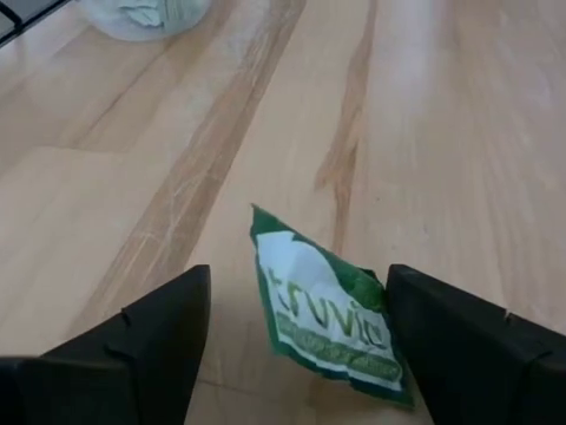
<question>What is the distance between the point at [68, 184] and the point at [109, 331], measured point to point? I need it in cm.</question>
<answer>It's about 10.1 cm.</answer>
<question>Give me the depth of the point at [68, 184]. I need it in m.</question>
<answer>It's about 0.146 m away.</answer>
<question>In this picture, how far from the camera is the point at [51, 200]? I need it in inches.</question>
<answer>Maybe 5.6 in.</answer>
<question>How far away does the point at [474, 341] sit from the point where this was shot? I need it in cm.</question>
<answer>Estimated at 7.2 cm.</answer>
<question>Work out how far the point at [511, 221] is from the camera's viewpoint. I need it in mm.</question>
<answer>The depth is 131 mm.</answer>
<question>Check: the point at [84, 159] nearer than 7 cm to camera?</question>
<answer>No</answer>
